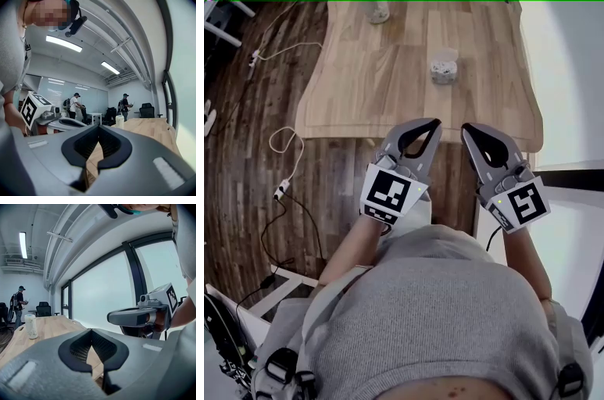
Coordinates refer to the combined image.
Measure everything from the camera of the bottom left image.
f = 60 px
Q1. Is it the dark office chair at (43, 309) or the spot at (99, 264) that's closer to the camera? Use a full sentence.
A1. Comparing how far the dark office chair at (43, 309) and the spot at (99, 264) are from the camera, the nearer is the spot at (99, 264).

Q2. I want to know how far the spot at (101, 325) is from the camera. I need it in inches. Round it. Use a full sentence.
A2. The z-distance from the camera to the spot at (101, 325) is 37 inches.

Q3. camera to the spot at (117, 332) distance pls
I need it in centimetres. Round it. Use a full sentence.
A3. The spot at (117, 332) appears at a camera distance of 76 centimetres.

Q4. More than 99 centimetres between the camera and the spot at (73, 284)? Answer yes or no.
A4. yes

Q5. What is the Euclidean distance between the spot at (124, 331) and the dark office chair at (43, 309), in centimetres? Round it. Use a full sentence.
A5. Taking depth into account, the spot at (124, 331) and the dark office chair at (43, 309) are 222 centimetres apart.

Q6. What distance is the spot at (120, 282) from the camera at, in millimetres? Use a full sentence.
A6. The distance from the camera to the spot at (120, 282) is 741 millimetres.

